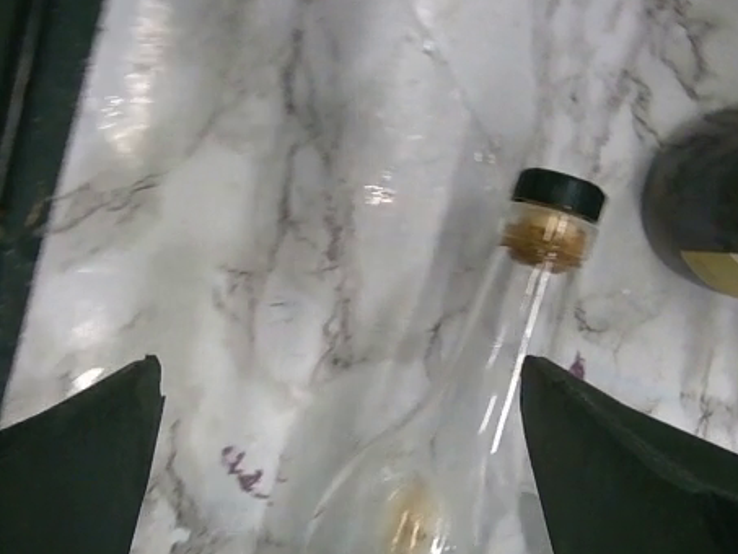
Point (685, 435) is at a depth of 94 mm.
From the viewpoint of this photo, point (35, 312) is 227 mm away.
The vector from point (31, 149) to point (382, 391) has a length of 155 mm.
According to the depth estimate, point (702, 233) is 220 mm from the camera.
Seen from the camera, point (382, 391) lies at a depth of 248 mm.
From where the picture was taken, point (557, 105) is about 249 mm away.
